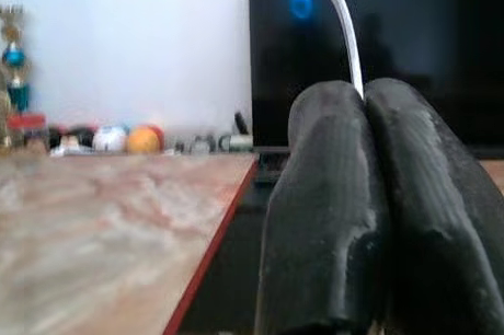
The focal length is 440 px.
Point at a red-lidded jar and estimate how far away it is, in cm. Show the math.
Pixel: (27, 128)
Edge pixels: (10, 133), (48, 133)
Size in the image = 48 − 10 = 38 px
True size ≈ 8.7 cm
Distance from the camera = focal length × true size / size in the image = 440 × 8.7 / 38 = 100.7 cm
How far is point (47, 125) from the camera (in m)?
1.103
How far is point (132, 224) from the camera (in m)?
0.535
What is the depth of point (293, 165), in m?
0.067
